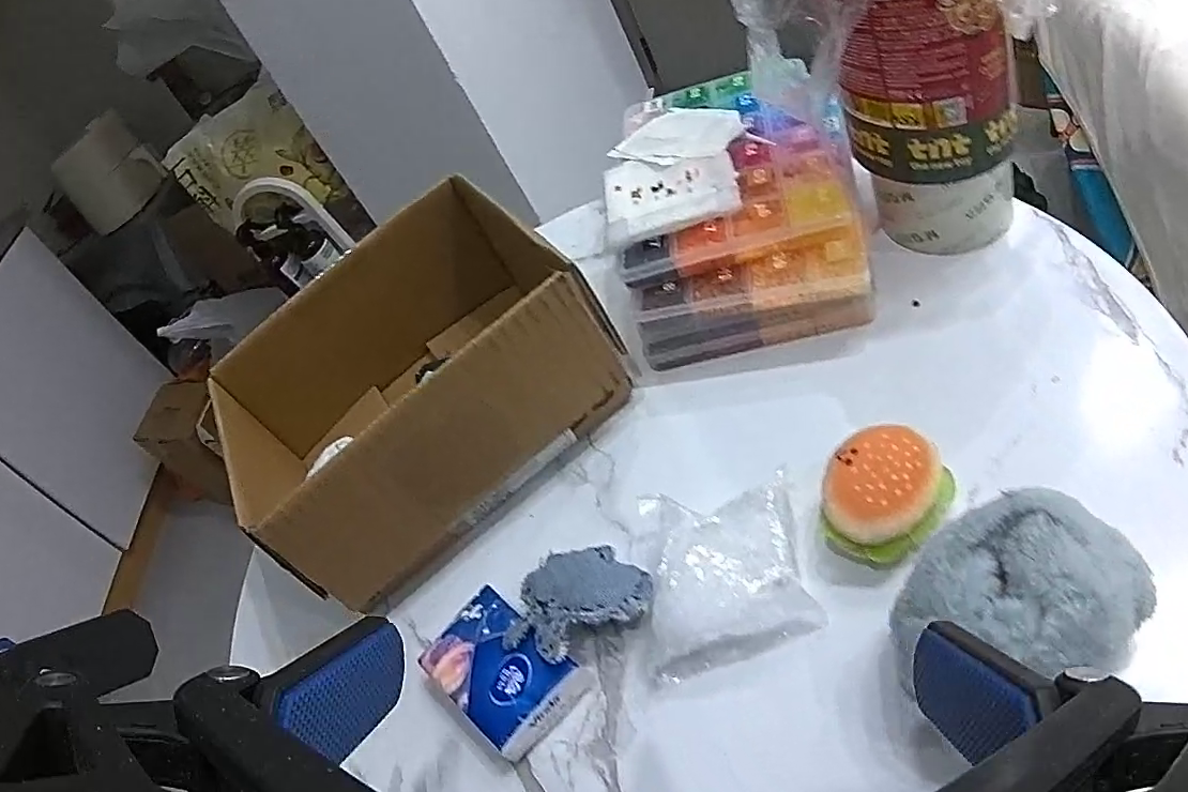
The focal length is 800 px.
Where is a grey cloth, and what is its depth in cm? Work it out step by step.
Position in the image: (589, 588)
Edges: (504, 634), (632, 566)
Apparent size = √((632 - 504)² + (634 - 566)²) = 145 px
Actual size ≈ 6.6 cm
Depth = focal length × actual size / apparent size = 800 × 6.6 / 145 = 36.4 cm
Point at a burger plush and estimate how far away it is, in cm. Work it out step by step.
Position in the image: (886, 482)
Edges: (829, 545), (931, 443)
Apparent size = √((931 - 829)² + (545 - 443)²) = 144 px
Actual size ≈ 6.2 cm
Depth = focal length × actual size / apparent size = 800 × 6.2 / 144 = 34.4 cm
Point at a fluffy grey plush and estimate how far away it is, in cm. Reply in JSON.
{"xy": [1035, 574], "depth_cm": 24.4}
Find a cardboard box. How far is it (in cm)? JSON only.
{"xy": [535, 376], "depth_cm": 38.4}
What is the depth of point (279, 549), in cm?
35.1
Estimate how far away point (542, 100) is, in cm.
123.8
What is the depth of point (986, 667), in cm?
10.4
